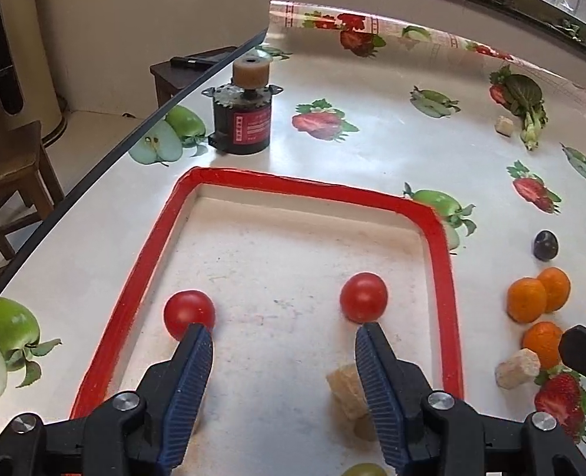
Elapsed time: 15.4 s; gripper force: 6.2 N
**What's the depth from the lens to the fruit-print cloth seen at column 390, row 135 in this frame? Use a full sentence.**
Measured from the camera, the fruit-print cloth seen at column 390, row 135 is 394 mm away.

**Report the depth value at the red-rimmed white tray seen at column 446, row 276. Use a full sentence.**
Relative to the camera, the red-rimmed white tray seen at column 446, row 276 sits at a depth of 237 mm.

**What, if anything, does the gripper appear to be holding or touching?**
Possibly a small beige chunk

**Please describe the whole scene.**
A dark gripper reaches over a white tray with a red rim, which has two red balls and a few other small pieces in it. The tray is on a table with a white cover printed with fruit and vegetables, and small orange, beige and dark pieces lie to the right. A dark jar-like object with a brown top stands behind the tray, and part of a brown wooden seat shows at the left.

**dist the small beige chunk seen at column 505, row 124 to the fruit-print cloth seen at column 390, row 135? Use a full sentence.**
Taking depth into account, the small beige chunk seen at column 505, row 124 and the fruit-print cloth seen at column 390, row 135 are 194 mm apart.

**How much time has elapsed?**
The elapsed time is 15.4 s.

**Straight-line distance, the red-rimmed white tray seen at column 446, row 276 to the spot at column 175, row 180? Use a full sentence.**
From the red-rimmed white tray seen at column 446, row 276 to the spot at column 175, row 180 it is 238 mm.

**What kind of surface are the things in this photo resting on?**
A table with a fruit-and-vegetable-print cover

